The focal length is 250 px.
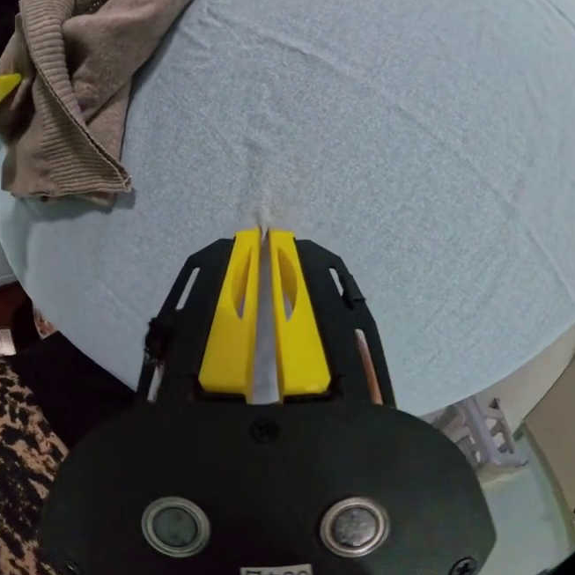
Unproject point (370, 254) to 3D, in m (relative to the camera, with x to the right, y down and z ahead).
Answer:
(0.058, -0.022, 0.164)

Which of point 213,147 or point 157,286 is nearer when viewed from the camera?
point 213,147

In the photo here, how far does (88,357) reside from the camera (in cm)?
26.9

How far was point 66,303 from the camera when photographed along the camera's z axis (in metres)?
0.23

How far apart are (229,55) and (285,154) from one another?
0.301 ft

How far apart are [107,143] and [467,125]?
0.930ft

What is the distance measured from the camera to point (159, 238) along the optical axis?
0.592 ft

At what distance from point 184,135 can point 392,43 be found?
0.17 metres

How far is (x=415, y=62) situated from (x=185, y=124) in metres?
0.18

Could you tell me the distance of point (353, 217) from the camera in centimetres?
15.7

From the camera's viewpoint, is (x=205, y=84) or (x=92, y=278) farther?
(x=92, y=278)

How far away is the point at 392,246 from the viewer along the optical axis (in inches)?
6.31

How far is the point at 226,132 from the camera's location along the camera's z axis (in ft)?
0.48

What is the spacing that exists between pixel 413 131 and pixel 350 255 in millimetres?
97

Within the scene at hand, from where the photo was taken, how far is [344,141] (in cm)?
13.9

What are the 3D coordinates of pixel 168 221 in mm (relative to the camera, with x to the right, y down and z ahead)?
(-94, -50, 174)

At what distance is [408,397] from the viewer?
209 millimetres

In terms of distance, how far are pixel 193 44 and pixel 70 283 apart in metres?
0.28

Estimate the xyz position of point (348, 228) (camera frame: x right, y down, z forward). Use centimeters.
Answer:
(4.1, -3.9, 16.0)

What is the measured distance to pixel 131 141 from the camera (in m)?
0.15
